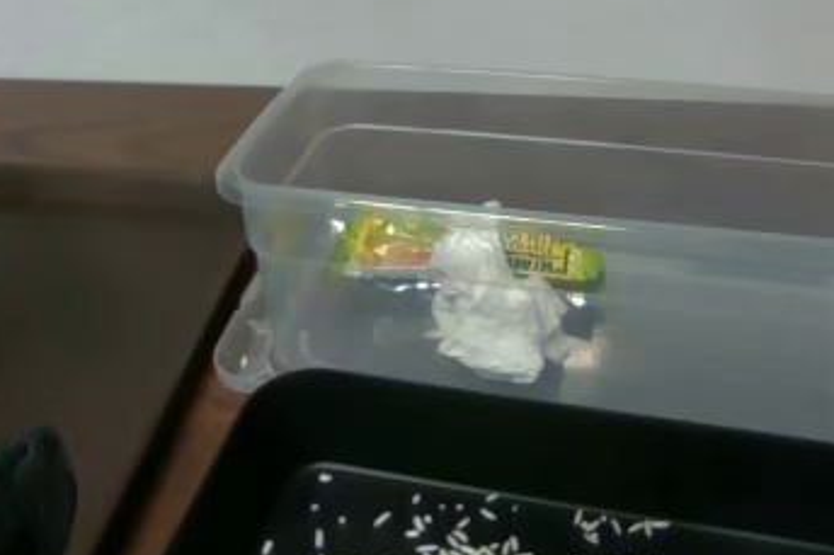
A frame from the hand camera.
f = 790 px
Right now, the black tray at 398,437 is 19.9 cm from the gripper tips.
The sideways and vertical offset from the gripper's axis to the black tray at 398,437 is 1.7 cm left and 12.6 cm down.
